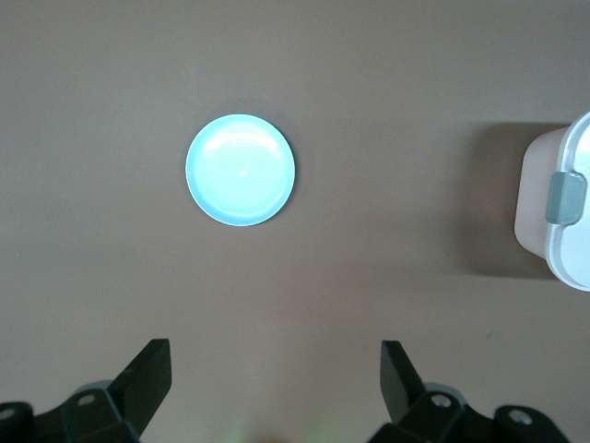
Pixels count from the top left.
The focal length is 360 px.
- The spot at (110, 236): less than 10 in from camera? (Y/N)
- N
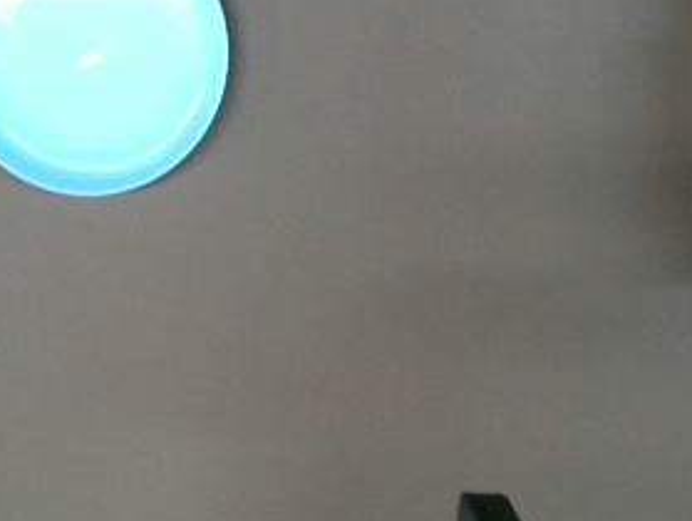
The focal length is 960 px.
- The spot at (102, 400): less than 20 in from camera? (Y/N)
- N
